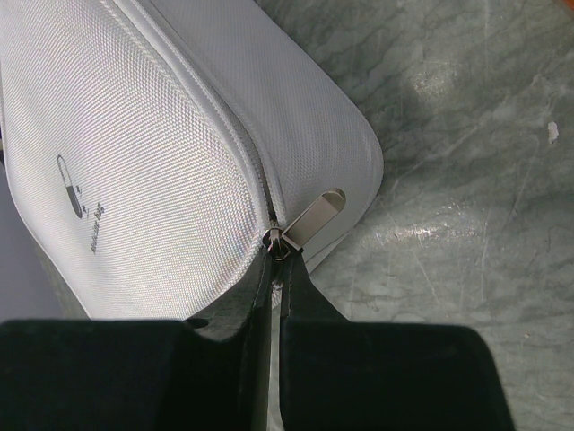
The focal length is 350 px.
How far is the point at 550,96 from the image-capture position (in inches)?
5.39

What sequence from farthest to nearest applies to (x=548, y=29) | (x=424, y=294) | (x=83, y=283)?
(x=83, y=283) > (x=424, y=294) > (x=548, y=29)

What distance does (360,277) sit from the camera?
0.725 feet

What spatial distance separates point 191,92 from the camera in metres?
0.123

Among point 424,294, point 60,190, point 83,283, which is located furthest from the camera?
point 83,283

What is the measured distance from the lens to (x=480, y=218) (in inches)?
6.56

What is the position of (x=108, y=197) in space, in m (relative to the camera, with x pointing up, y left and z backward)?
(0.008, 0.096, -0.183)

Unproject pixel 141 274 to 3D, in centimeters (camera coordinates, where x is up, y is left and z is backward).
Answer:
(-3.3, 8.5, -19.4)

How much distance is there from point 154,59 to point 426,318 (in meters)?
0.187

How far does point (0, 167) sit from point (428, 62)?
0.791 meters

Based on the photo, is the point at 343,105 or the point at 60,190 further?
the point at 60,190

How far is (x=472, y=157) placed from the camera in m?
0.161

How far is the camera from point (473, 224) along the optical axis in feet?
0.556

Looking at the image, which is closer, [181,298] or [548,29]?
[548,29]

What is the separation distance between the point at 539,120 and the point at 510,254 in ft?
0.200

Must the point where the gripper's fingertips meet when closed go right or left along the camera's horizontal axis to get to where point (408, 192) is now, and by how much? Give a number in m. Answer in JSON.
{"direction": "right", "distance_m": 0.065}

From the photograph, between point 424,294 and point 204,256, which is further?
point 424,294

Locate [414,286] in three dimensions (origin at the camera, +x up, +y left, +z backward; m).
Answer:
(-0.041, -0.069, -0.200)

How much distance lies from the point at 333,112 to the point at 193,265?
9.5 centimetres

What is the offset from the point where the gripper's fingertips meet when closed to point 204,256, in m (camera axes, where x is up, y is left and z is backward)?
(0.000, 0.035, -0.007)

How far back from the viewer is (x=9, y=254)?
69.1 centimetres

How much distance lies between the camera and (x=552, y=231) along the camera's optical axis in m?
0.150

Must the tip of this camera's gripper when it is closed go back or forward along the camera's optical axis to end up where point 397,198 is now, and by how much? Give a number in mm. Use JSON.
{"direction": "forward", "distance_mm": 40}

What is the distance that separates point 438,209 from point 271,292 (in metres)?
0.116

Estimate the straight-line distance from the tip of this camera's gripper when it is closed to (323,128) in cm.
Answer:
5.8

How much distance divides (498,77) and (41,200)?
28.7cm

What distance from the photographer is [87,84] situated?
0.517ft
